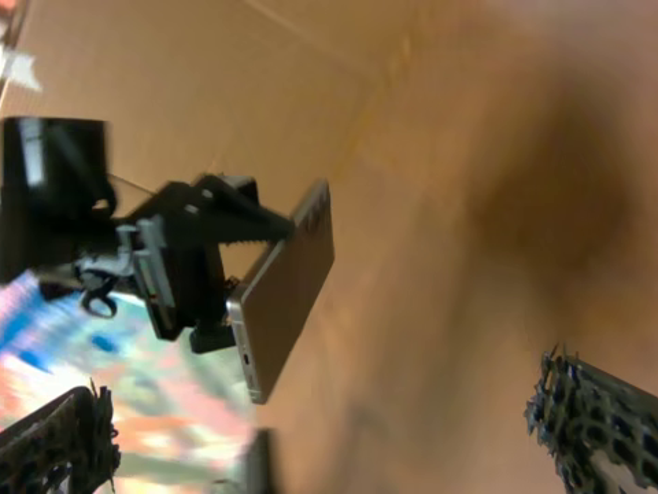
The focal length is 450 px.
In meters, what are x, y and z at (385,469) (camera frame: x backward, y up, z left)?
(-0.379, -0.189, -0.048)

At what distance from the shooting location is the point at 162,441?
1088mm

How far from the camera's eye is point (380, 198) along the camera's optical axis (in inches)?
24.60

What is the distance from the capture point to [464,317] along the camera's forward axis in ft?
1.221

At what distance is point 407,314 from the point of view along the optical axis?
445mm

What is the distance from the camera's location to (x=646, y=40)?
0.323 meters

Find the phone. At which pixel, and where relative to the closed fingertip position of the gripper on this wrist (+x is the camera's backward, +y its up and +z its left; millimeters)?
[283,297], offset (-171, 4, 23)

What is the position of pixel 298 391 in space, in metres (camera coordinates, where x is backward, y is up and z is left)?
(-0.598, -0.195, 0.042)

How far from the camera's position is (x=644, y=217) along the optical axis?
0.882 ft

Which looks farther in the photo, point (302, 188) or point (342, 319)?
point (302, 188)

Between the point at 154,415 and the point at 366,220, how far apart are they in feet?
2.560

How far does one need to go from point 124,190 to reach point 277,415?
49.1 cm

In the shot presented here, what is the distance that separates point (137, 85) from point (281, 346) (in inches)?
25.67

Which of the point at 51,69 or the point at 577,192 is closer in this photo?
the point at 577,192

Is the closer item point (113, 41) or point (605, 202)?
point (605, 202)

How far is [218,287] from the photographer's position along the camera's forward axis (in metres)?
0.335

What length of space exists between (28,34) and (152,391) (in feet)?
2.533

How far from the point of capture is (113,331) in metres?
0.970
